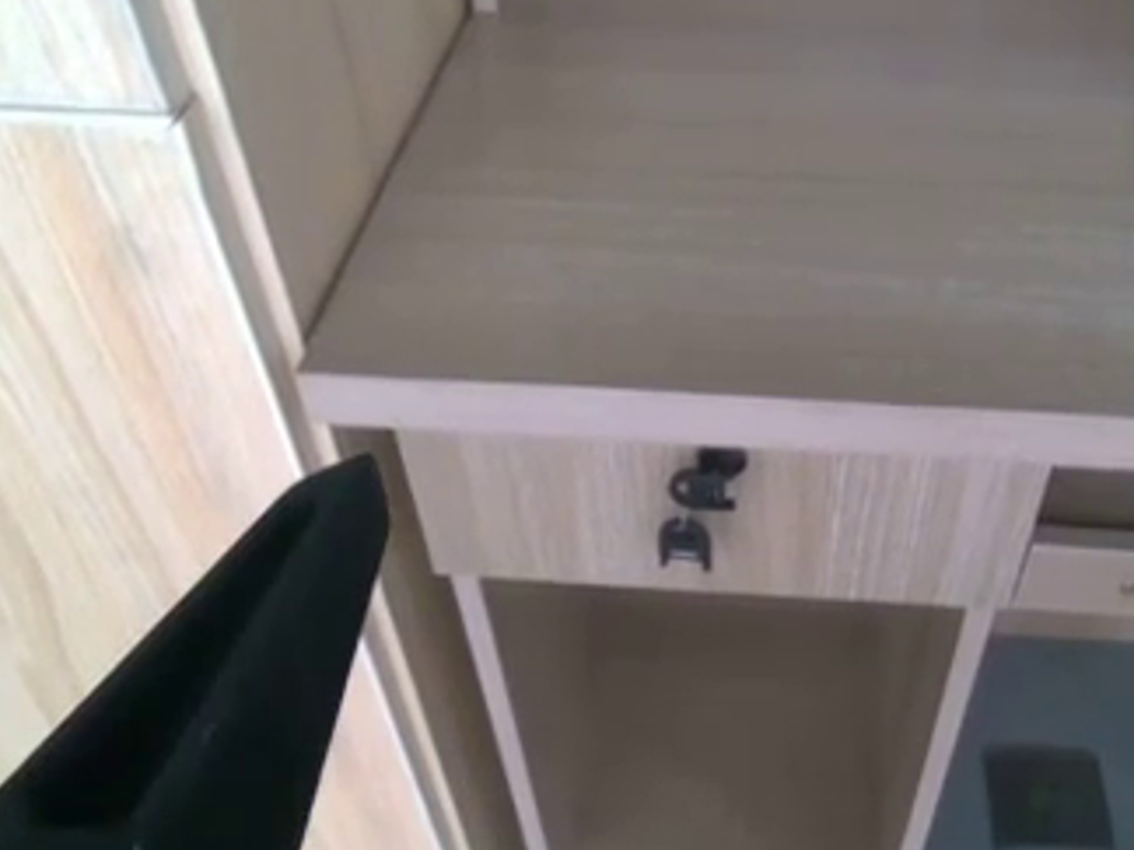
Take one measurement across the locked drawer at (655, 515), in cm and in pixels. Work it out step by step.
Actual size: about 28.1 cm
Endpoints: (418, 503), (1026, 535)
Size in pixels = sqrt((1026 - 418)^2 + (535 - 503)^2) = 609 px
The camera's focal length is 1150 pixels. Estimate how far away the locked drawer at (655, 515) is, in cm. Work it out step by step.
Depth = focal length * actual size / size in pixels = 1150 * 28.1 / 609 = 53.1 cm
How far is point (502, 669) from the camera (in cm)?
68.0
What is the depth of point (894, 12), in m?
0.655
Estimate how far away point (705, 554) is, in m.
0.516
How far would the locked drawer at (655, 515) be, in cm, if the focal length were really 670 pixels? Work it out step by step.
Depth = focal length * actual size / size in pixels = 670 * 28.1 / 609 = 30.9 cm
